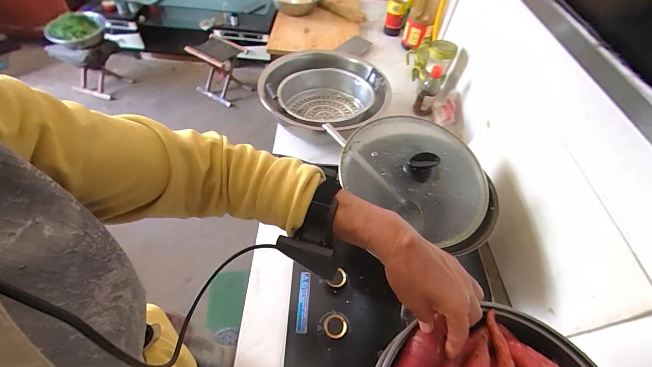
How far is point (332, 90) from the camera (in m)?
0.87
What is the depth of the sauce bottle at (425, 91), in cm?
98.9
